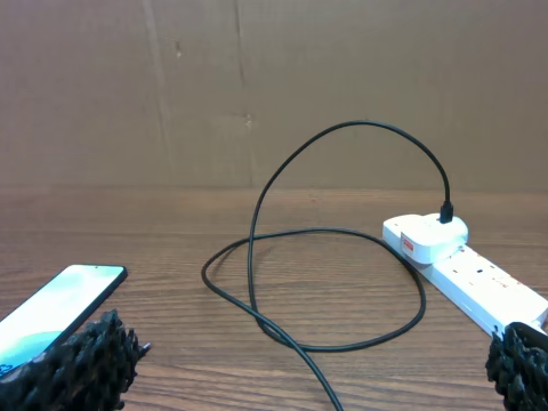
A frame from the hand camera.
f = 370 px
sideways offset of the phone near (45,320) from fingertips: 26.7 cm left
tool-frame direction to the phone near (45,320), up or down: Down
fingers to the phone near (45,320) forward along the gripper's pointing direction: 20.0 cm
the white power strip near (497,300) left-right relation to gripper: Right
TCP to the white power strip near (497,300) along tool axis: 19.6 cm
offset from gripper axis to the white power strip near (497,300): 15.7 cm right, 14.7 cm down
